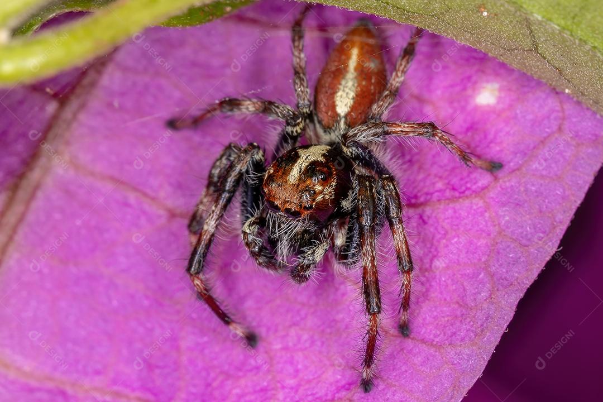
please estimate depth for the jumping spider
0.031 metres

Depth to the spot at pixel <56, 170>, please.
0.032 metres

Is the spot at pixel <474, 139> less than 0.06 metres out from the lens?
yes

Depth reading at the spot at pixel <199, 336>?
0.031 metres

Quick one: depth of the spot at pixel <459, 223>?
0.029 metres

